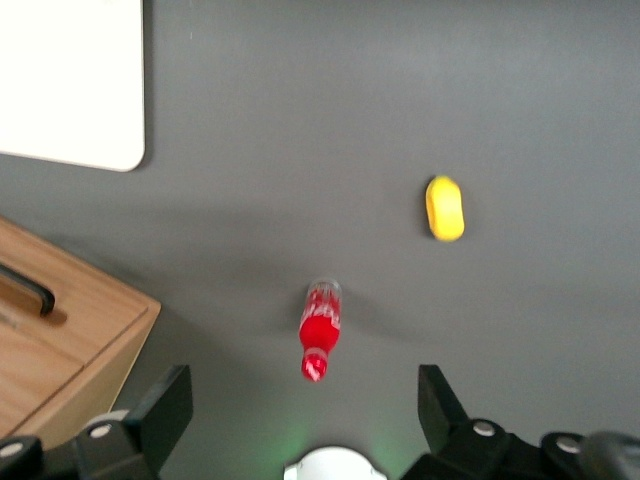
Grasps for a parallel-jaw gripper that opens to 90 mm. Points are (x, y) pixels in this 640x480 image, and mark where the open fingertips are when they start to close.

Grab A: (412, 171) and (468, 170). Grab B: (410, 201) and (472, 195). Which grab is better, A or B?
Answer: B

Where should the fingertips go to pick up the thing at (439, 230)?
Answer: [[419, 210], [464, 204]]

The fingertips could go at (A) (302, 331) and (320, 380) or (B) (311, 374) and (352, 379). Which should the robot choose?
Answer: A

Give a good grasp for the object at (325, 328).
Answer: [[294, 346], [337, 350]]

